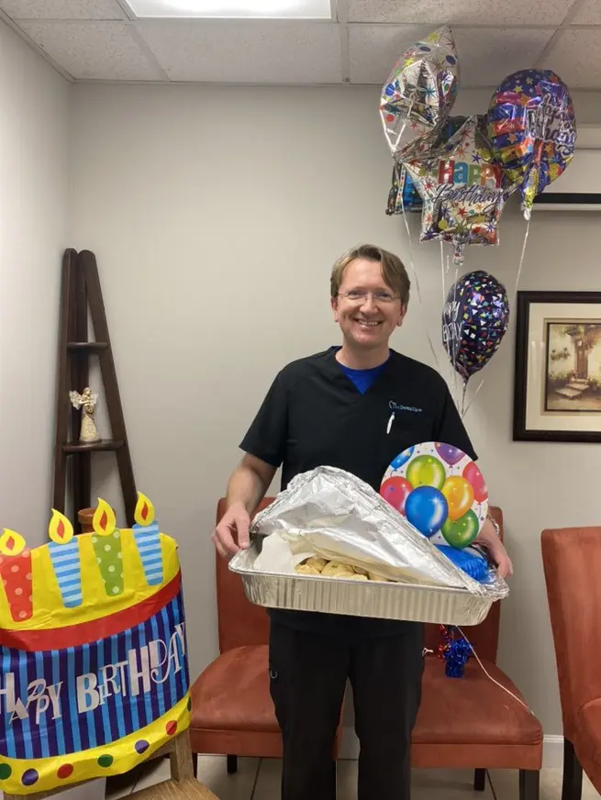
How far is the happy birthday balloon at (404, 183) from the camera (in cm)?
187.2
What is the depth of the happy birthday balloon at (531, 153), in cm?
165.7
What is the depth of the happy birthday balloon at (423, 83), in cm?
159.0
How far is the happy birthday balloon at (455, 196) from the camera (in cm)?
171.6
